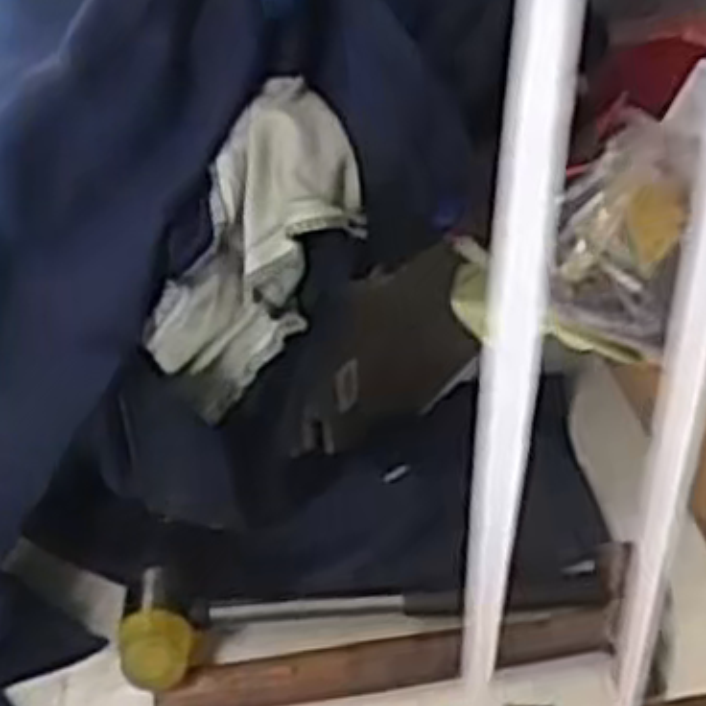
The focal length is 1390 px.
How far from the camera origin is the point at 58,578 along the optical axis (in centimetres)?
74.1

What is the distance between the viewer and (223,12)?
0.555 meters

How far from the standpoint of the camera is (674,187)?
0.642 meters

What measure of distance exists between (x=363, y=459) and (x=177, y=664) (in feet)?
0.453

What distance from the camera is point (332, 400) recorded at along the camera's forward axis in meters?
0.720

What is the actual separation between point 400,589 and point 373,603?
1.6 centimetres

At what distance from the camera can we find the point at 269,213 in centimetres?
55.2

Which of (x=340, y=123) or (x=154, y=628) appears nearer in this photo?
(x=340, y=123)

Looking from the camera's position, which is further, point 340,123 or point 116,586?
point 116,586

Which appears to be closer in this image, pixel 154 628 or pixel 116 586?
pixel 154 628

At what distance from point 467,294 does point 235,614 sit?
197 mm

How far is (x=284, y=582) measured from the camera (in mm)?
694

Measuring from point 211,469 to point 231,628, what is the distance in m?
0.102

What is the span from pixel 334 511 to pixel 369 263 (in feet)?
0.491

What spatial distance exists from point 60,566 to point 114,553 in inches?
1.34

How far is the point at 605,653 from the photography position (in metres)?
0.675

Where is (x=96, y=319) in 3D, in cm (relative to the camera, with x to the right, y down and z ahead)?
(-10.0, -1.3, 55.2)

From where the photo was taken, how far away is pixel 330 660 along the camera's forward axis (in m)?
0.680

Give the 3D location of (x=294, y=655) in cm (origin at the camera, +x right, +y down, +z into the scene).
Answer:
(-2.8, 14.6, 68.0)

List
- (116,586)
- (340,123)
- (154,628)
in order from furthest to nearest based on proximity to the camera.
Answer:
(116,586), (154,628), (340,123)

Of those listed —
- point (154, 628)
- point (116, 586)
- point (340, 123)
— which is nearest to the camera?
point (340, 123)

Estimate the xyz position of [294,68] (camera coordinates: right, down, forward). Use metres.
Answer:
(-0.024, -0.118, 0.574)

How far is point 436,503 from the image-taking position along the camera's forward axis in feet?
2.295
